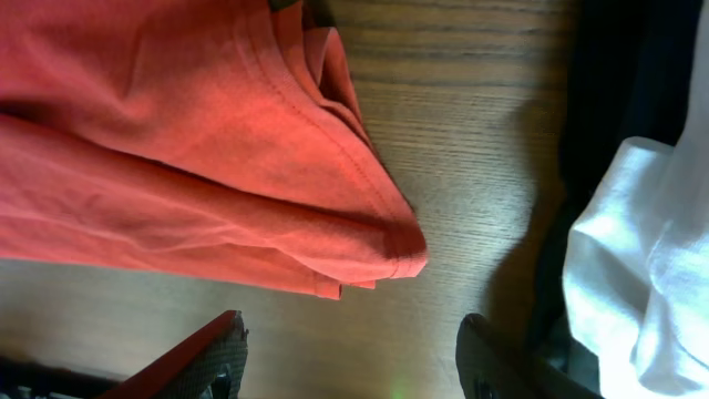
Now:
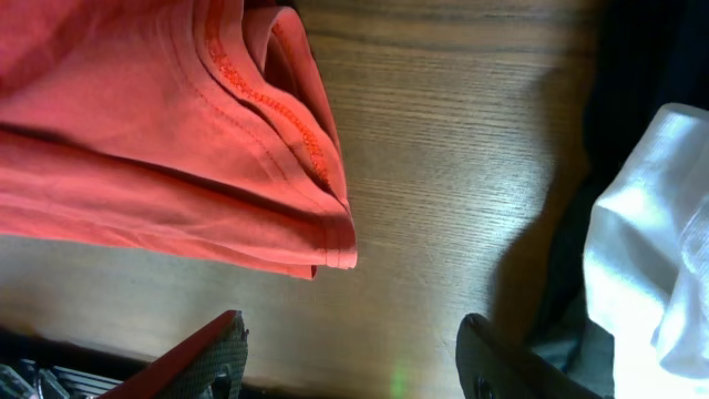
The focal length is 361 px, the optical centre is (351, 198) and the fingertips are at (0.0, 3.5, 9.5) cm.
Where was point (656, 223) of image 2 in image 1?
[627, 247]
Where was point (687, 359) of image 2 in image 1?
[663, 376]
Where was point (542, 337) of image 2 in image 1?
[533, 351]
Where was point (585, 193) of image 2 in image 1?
[564, 216]
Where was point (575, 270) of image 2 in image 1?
[557, 291]
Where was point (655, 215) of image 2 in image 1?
[625, 240]
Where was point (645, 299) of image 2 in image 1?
[621, 319]
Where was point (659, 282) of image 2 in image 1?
[633, 302]
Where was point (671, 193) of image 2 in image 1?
[638, 219]
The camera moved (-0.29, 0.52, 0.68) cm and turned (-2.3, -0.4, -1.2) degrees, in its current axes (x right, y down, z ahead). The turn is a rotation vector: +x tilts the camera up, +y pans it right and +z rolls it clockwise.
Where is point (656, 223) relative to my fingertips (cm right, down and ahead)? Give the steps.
In image 1: (627, 247)
Lens distortion: small
With the camera's turn undone = (627, 247) rotated by (2.3, 0.4, 1.2) degrees = (629, 238)
Disparity in x = 629 - 656 = -27 px
Pixels from centre = 629 - 351 = 278 px
Depth = (focal length * move right - pixels from centre * move ahead) / disparity = (361 * (-0.29) - 278 * 0.68) / (-27) = (-104.69 - 189.04) / (-27) = -293.73 / (-27) = 10.9 cm
Right of the camera = (x - centre x) * depth / focal length = (656 - 351) * 10.9 / 361 = 9.2 cm
Down from the camera = (y - centre y) * depth / focal length = (223 - 198) * 10.9 / 361 = 0.8 cm
From the fingertips = (right, down, depth) - fingertips = (9.2, 0.8, 10.9) - (0.0, 3.5, 9.5) = (9.2, -2.7, 1.4) cm
Would closing now pinch that exact spot? no
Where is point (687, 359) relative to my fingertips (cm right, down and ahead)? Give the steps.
In image 1: (663, 376)
Lens distortion: small
With the camera's turn undone = (663, 376) rotated by (2.3, 0.4, 1.2) degrees = (658, 366)
Disparity in x = 658 - 687 = -29 px
Pixels from centre = 658 - 351 = 307 px
Depth = (focal length * move right - pixels from centre * move ahead) / disparity = (361 * (-0.29) - 307 * 0.68) / (-29) = (-104.69 - 208.76) / (-29) = -313.45 / (-29) = 10.8 cm
Right of the camera ≈ 10.2 cm
Down from the camera ≈ 4.9 cm
From the fingertips = (right, down, depth) - fingertips = (10.2, 4.9, 10.8) - (0.0, 3.5, 9.5) = (10.2, 1.4, 1.3) cm
Would closing now pinch that exact spot? no
